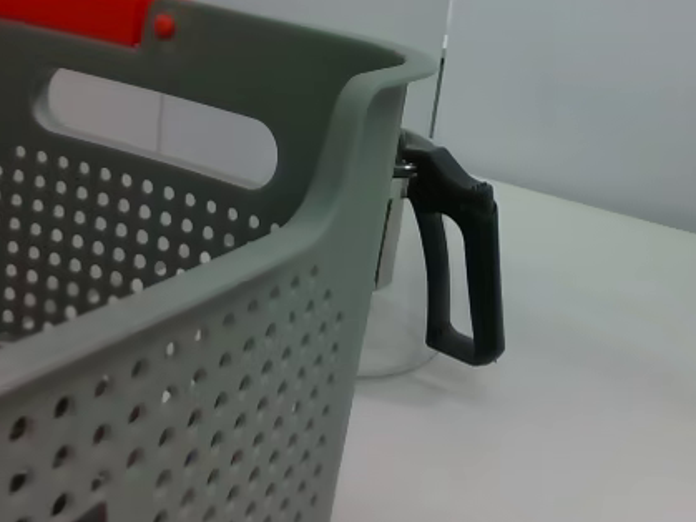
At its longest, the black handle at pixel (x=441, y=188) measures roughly 4.3 in.
